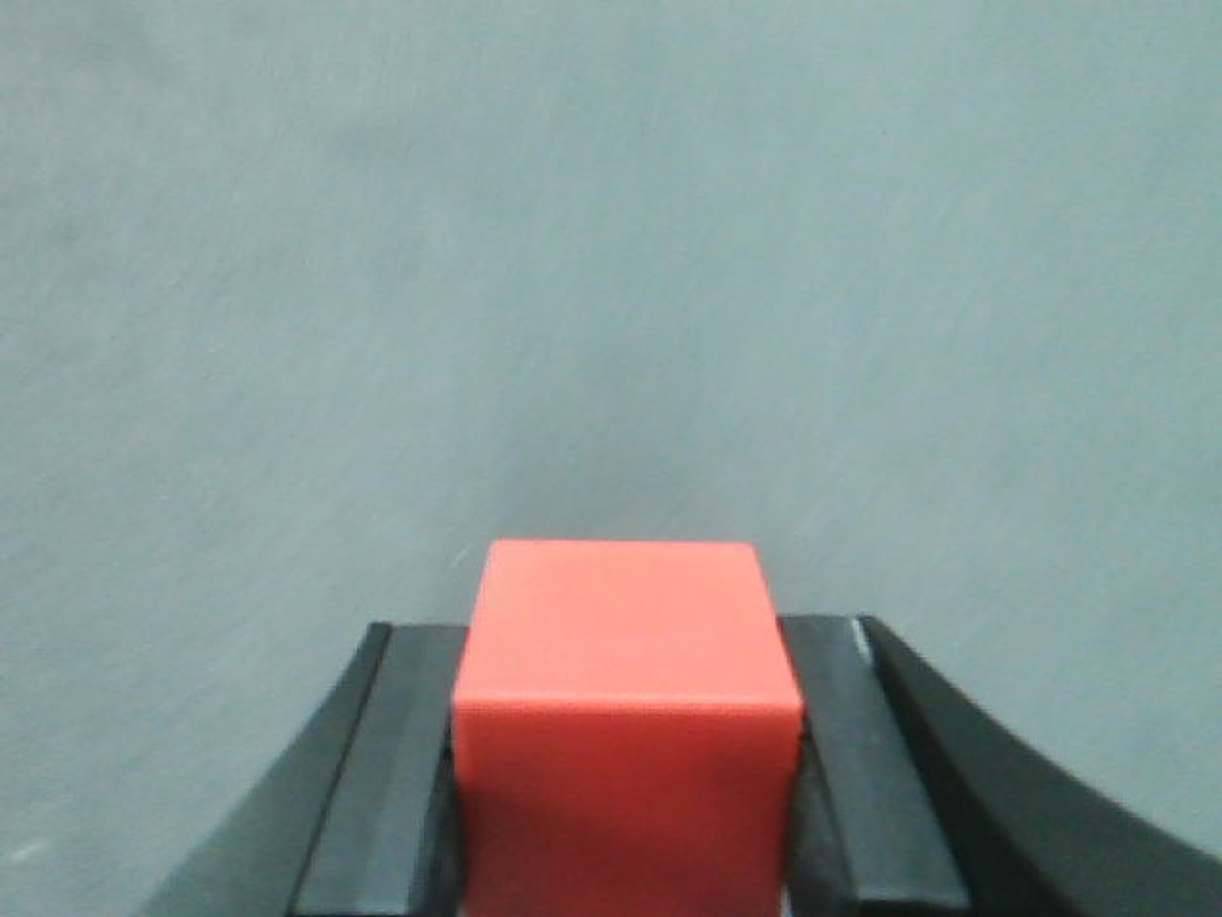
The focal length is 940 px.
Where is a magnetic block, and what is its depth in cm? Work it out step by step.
Pixel: (631, 702)
Opposite edges: (453, 728), (799, 728)
Size in pixels = 799 − 453 = 346 px
Actual size ≈ 3.3 cm
Depth = focal length × actual size / size in pixels = 940 × 3.3 / 346 = 9.0 cm
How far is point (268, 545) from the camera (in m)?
0.32
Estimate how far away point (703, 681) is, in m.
0.09
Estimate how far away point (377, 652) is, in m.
0.10
